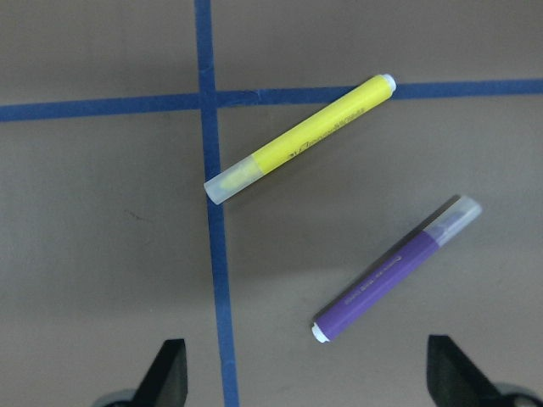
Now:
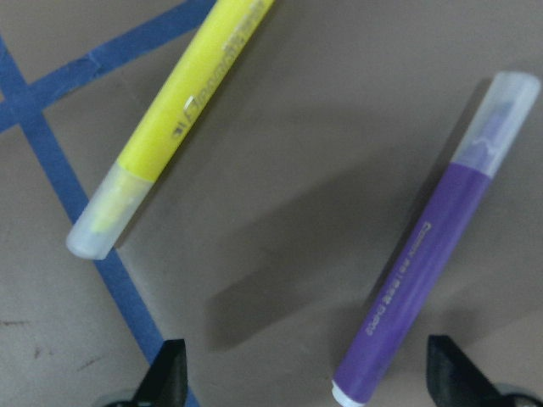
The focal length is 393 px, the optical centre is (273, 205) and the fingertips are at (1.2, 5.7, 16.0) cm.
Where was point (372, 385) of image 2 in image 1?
[339, 332]
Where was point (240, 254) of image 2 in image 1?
[290, 233]
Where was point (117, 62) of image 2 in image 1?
[271, 102]
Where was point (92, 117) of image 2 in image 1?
[243, 124]
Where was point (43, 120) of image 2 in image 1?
[215, 114]
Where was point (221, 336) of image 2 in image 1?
[260, 274]
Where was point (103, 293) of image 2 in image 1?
[204, 224]
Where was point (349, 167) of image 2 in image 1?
[369, 211]
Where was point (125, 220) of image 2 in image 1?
[241, 188]
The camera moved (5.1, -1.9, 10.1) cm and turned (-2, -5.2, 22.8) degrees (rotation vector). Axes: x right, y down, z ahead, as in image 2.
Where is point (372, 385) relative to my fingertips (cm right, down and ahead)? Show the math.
Same point in image 1: (339, 332)
Lens distortion: small
Corrected for the turn = (339, 332) rotated by (2, 5.2, -22.8) degrees = (417, 277)
Parallax in y = 277 - 385 = -108 px
Pixels from centre = 277 - 205 = 72 px
Depth = (focal length × move down - pixels from centre × move ahead) / parallax = (393 × (-1.9) - 72 × 10.1) / (-108) = (-746.7 - 727.2) / (-108) = -1473.9 / (-108) = 13.6 cm
Right of the camera = (x - centre x) × depth / focal length = (372 - 273) × 13.6 / 393 = 3.4 cm
Down from the camera = (y - centre y) × depth / focal length = (385 - 205) × 13.6 / 393 = 6.2 cm
Offset = (right, down, depth) - fingertips = (3.4, 6.2, 13.6) - (1.2, 5.7, 16.0) = (2.2, 0.5, -2.4) cm
If I closed now, would that point be between the fingertips? maybe
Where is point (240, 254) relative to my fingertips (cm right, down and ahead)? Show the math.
Same point in image 1: (290, 233)
Lens distortion: small
Corrected for the turn = (290, 233) rotated by (2, 5.2, -22.8) degrees = (332, 204)
Parallax in x = 332 - 240 = 92 px
Pixels from centre = 332 - 273 = 59 px
Depth = (focal length × move right - pixels from centre × move ahead) / parallax = (393 × 5.1 - 59 × 10.1) / 92 = (2004.3 - 595.9) / 92 = 1408.4 / 92 = 15.3 cm
Right of the camera = (x - centre x) × depth / focal length = (240 - 273) × 15.3 / 393 = -1.3 cm
Down from the camera = (y - centre y) × depth / focal length = (254 - 205) × 15.3 / 393 = 1.9 cm
Offset = (right, down, depth) - fingertips = (-1.3, 1.9, 15.3) - (1.2, 5.7, 16.0) = (-2.5, -3.8, -0.7) cm
If I closed now, would that point be between the fingertips? no
